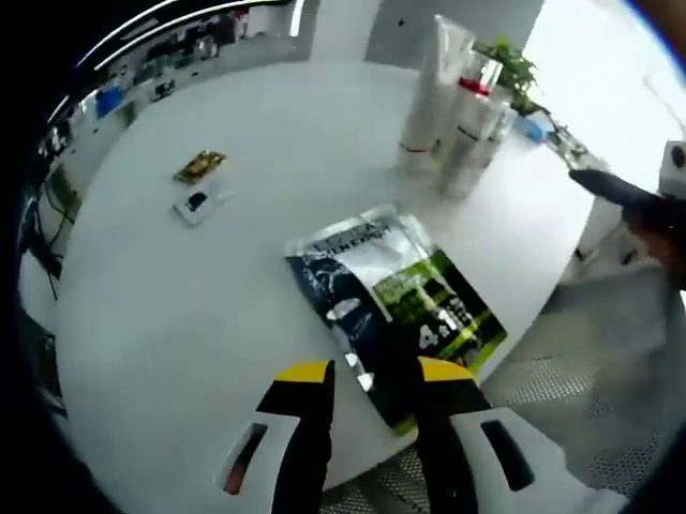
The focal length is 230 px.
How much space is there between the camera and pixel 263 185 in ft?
0.67

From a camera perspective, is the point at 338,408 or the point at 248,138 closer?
the point at 338,408

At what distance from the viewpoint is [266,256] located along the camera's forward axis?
165 millimetres

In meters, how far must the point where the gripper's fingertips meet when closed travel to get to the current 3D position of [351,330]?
0.02

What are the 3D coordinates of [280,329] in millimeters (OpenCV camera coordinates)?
(-56, 43, 139)

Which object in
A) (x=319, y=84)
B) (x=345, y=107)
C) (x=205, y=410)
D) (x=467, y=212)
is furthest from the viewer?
(x=319, y=84)

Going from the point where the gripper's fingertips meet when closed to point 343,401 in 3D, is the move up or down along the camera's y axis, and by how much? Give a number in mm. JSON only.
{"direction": "down", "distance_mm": 34}

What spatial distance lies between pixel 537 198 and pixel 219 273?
0.47 m

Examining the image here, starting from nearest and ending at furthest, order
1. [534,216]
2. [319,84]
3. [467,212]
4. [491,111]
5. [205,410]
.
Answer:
[205,410] → [491,111] → [467,212] → [534,216] → [319,84]

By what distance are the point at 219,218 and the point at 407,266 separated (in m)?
0.17

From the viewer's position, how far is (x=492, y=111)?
0.15 metres

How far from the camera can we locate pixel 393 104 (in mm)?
404

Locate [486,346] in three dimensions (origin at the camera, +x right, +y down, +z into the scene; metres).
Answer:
(0.095, 0.065, 0.152)

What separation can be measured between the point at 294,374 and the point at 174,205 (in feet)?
0.74

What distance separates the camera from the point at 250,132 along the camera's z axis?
0.866 feet

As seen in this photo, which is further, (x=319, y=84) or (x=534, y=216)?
(x=319, y=84)

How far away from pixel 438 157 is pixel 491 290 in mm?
168

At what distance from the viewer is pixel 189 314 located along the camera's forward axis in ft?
0.42

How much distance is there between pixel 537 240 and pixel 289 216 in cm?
30.1

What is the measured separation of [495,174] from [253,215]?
0.36 m

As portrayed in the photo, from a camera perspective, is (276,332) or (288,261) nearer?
(276,332)

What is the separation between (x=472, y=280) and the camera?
0.19m

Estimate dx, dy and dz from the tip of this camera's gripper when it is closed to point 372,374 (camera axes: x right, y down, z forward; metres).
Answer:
(0.007, 0.020, 0.009)

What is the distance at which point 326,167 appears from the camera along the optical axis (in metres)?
0.23

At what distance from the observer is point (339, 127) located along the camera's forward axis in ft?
0.96

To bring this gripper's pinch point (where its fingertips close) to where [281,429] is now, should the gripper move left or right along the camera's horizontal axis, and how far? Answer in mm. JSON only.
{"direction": "left", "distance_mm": 25}

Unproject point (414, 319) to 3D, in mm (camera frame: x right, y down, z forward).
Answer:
(35, 40, 156)
